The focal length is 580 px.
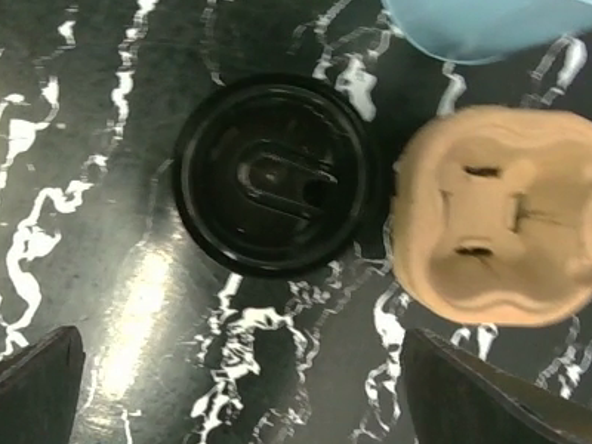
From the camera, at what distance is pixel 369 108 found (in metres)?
0.343

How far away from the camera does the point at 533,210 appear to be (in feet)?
1.080

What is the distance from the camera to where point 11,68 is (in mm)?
312

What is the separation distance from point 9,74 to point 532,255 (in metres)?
0.305

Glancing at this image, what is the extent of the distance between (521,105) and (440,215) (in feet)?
0.372

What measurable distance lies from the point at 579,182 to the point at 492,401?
0.243 m

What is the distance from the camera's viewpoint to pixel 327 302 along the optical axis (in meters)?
0.355

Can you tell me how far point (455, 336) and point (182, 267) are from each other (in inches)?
6.96

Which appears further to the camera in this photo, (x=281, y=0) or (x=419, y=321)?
(x=419, y=321)

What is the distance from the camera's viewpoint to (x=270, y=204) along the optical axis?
0.281 meters

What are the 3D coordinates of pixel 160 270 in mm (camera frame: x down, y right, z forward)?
(29, -81, 338)

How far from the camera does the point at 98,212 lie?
328 millimetres

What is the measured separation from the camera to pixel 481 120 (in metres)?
0.281

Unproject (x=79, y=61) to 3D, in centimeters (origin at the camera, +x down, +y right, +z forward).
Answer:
(-8.8, -12.0, 31.7)

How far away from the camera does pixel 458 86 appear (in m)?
0.349

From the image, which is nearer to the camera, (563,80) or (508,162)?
(508,162)

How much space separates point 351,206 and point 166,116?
5.09 inches

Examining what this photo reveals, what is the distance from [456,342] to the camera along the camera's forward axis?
372 millimetres

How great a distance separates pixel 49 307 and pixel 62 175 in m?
0.079

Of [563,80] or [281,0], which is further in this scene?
[563,80]

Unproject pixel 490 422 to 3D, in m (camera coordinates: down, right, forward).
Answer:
(0.033, 0.032, 0.097)

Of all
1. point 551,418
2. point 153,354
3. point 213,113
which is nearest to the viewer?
point 551,418

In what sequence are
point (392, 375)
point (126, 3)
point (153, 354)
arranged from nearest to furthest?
point (126, 3) < point (153, 354) < point (392, 375)
